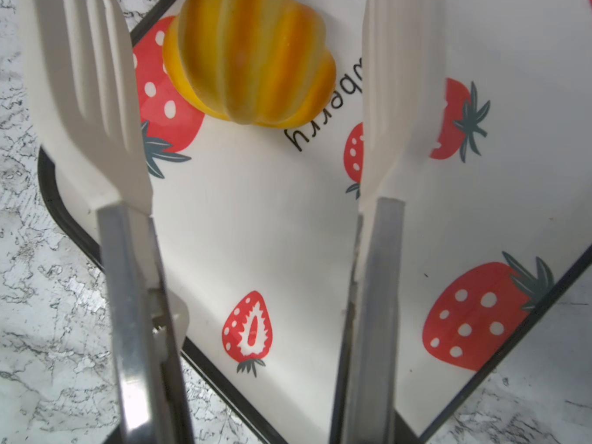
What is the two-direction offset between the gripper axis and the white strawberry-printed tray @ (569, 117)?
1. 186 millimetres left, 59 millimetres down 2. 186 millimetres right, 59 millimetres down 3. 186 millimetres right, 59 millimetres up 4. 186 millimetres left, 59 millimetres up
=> 3. 186 millimetres right, 59 millimetres up
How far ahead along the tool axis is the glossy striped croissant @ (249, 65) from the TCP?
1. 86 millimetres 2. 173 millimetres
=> 1. 86 millimetres
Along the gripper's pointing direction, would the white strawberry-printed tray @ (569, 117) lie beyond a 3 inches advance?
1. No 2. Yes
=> 2. Yes
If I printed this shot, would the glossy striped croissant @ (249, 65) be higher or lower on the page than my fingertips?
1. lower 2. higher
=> 2. higher
